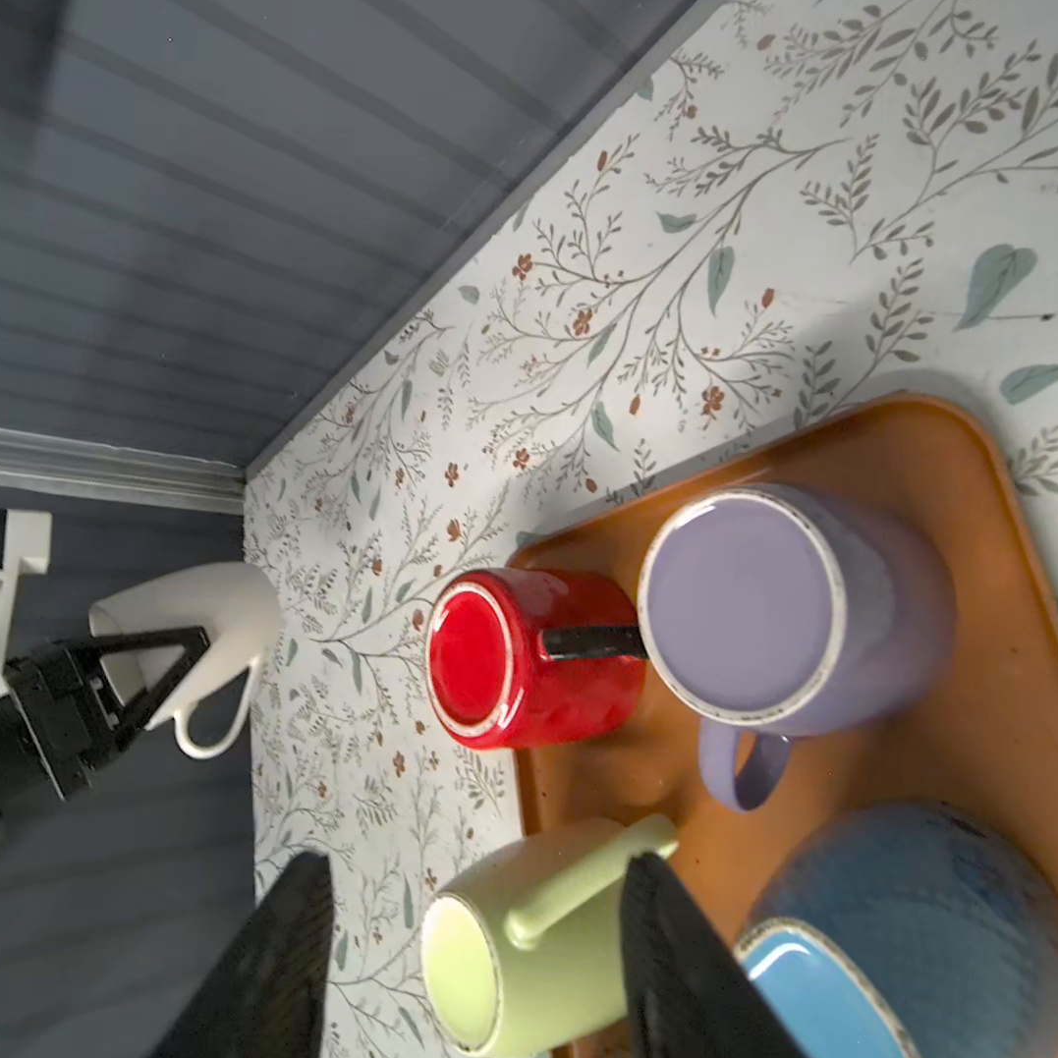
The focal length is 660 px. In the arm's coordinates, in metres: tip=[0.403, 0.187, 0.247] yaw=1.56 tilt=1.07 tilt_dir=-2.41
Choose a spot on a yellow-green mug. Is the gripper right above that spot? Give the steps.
Yellow-green mug: pixel (528, 955)
Spot straight below the gripper: (963, 761)
Error right in the picture ≈ -0.137 m
Error up in the picture ≈ -0.073 m
Picture right, in the arm's axes = (cos(yaw), sin(yaw)) = (cos(1.56), sin(1.56)) = (0.011, 1.000)
Picture up, in the arm's axes = (-sin(yaw), cos(yaw)) = (-1.000, 0.011)
Move = error right · picture right + error up · picture up = -0.137 · (0.011, 1.000) + (-0.073) · (-1.000, 0.011) = (0.071, -0.138) m
Goal = tip + move = (0.403, 0.187) + (0.071, -0.138) = (0.474, 0.049) m
Distance to move = √(0.071² + (-0.138)²) = 0.155 m
Lined up (within 0.02 m)? 0.155 ≥ 0.02, so no
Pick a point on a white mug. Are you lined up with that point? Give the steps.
White mug: pixel (205, 614)
Spot straight below the gripper: (963, 761)
Error right in the picture ≈ -0.361 m
Error up in the picture ≈ 0.066 m
Picture right, in the arm's axes = (cos(yaw), sin(yaw)) = (cos(1.56), sin(1.56)) = (0.011, 1.000)
Picture up, in the arm's axes = (-sin(yaw), cos(yaw)) = (-1.000, 0.011)
Move = error right · picture right + error up · picture up = -0.361 · (0.011, 1.000) + 0.066 · (-1.000, 0.011) = (-0.070, -0.360) m
Goal = tip + move = (0.403, 0.187) + (-0.070, -0.360) = (0.333, -0.173) m
Distance to move = √((-0.070)² + (-0.360)²) = 0.367 m
Lined up (within 0.02 m)? 0.367 ≥ 0.02, so no
